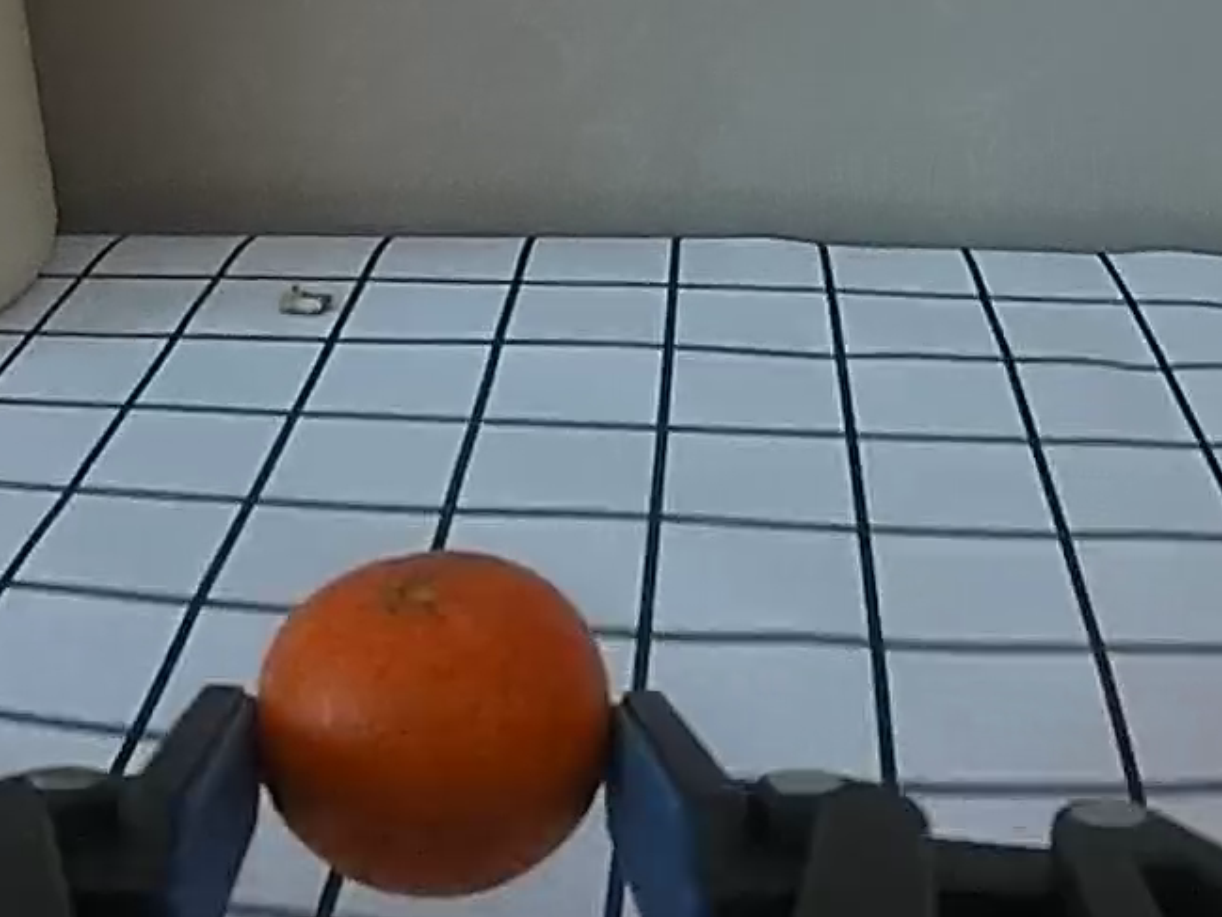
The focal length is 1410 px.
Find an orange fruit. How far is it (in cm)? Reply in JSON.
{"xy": [432, 693], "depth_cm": 13.5}
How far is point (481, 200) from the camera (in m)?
0.478
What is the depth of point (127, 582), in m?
0.313
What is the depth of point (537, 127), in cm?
46.3
